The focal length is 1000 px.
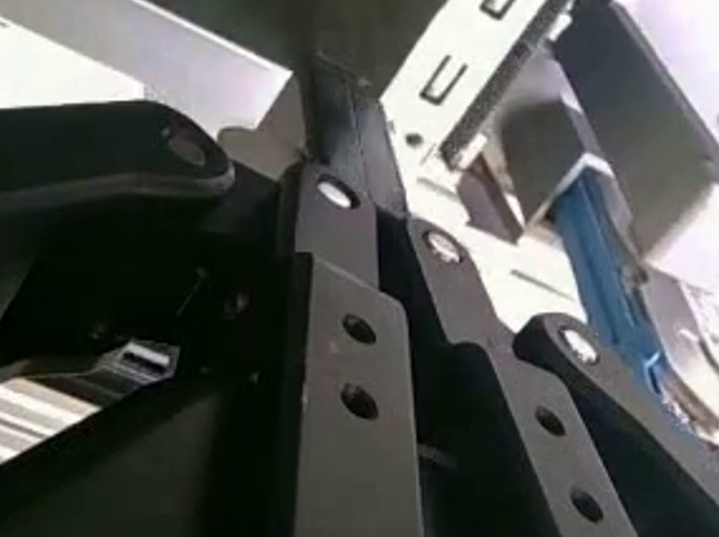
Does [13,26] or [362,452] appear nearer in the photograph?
[362,452]

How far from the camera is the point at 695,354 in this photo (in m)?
0.325

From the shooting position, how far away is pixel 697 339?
331mm

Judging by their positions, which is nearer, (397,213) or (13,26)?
(397,213)

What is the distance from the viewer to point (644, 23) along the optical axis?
0.371 m

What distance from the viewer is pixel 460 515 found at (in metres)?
0.089

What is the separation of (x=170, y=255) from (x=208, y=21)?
116 mm

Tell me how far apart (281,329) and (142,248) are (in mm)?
23

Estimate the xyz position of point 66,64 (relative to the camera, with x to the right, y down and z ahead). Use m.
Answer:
(-0.064, -0.045, 0.213)

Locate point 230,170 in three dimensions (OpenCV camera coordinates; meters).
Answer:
(-0.015, -0.011, 0.115)

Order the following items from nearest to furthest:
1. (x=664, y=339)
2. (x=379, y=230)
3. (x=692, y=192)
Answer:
(x=379, y=230) < (x=692, y=192) < (x=664, y=339)

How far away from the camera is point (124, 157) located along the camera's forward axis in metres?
0.103

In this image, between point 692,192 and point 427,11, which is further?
point 692,192

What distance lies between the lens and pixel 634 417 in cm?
10.9

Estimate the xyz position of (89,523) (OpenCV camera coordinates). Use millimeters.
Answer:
(-18, 17, 69)

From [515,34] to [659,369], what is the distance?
146mm

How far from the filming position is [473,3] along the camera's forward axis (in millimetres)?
192

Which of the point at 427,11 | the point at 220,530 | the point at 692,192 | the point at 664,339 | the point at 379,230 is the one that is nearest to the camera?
the point at 220,530

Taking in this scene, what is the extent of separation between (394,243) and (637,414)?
3.5cm

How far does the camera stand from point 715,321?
0.346 metres

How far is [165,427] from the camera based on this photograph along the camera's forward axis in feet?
0.266

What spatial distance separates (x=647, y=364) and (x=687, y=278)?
41 millimetres
